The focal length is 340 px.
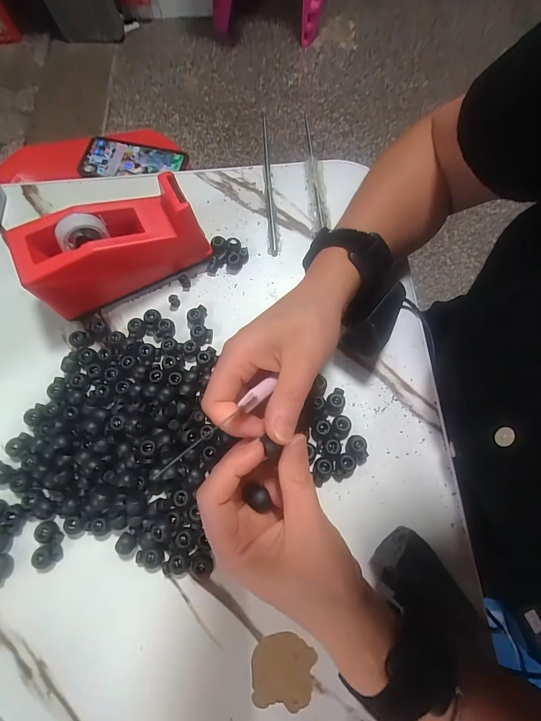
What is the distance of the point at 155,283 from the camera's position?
330 millimetres

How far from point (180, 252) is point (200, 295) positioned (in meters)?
0.04

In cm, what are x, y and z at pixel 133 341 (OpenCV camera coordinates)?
(-12.2, -1.7, 30.4)

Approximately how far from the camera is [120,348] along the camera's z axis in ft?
1.00

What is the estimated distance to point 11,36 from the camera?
1.29 meters

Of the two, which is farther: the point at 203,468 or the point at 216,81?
the point at 216,81

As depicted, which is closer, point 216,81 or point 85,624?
point 85,624

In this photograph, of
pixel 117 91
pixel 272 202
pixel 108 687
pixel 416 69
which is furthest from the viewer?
pixel 416 69

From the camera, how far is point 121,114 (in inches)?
50.06

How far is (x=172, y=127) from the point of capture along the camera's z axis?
1.29 m

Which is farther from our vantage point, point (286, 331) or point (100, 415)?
point (100, 415)

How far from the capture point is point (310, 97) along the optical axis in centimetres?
142.6

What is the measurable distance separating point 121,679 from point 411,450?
26.9 centimetres

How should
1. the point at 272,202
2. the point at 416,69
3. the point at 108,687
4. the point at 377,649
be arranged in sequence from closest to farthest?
the point at 377,649 < the point at 108,687 < the point at 272,202 < the point at 416,69

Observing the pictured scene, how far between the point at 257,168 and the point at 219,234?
0.291ft

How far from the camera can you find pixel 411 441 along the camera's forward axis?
28.6 centimetres

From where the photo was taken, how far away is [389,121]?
1.38m

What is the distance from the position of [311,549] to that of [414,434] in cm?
15.0

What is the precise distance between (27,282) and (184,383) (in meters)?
0.14

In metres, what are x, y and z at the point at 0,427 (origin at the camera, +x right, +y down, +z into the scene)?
(-0.232, 0.057, 0.296)

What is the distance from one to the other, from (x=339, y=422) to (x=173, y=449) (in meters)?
0.13

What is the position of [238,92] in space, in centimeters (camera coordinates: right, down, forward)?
(-12.8, -105.6, 135.5)

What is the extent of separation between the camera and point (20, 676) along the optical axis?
24.1cm
